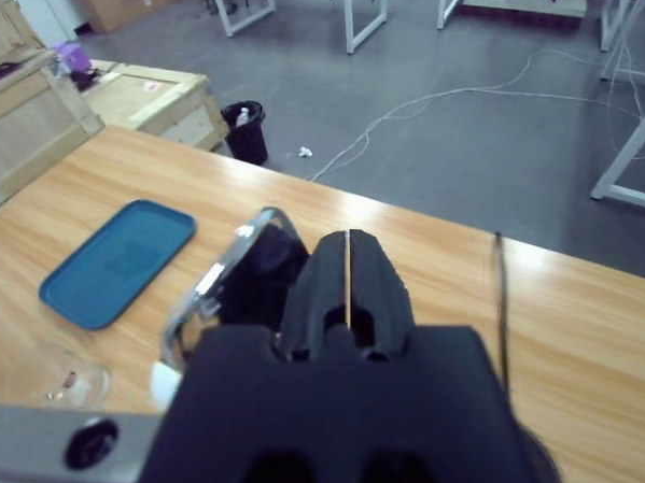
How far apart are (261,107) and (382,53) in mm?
1402

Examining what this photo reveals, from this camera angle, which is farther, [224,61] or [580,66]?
[224,61]

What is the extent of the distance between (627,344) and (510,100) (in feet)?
6.904

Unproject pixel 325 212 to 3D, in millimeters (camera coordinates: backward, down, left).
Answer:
(-574, -52, -6)

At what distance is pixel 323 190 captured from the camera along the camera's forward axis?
1.999ft

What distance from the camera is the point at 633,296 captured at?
0.412m

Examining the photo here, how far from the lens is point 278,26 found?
124.52 inches

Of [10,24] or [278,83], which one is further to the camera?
[278,83]

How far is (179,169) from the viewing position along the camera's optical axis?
700 millimetres

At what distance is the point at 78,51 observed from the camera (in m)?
1.444

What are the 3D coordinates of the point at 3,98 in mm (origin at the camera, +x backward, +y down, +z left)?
(-827, -364, 809)

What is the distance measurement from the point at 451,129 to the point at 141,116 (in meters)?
1.601

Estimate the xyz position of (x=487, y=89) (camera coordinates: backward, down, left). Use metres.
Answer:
(-2.112, -1.016, -1.101)

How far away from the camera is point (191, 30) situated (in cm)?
337.9

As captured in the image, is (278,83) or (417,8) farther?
(417,8)

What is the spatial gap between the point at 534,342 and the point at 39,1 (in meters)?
5.149

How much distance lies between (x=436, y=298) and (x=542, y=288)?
149 millimetres

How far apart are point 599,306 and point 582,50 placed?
2.933 m

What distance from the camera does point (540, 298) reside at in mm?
428

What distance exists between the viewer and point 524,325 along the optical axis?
40.8 cm

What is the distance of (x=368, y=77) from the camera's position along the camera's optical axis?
236.4 centimetres

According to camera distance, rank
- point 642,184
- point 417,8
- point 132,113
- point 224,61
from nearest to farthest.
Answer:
point 132,113 < point 642,184 < point 224,61 < point 417,8

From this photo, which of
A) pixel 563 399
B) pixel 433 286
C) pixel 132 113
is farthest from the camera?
pixel 132 113
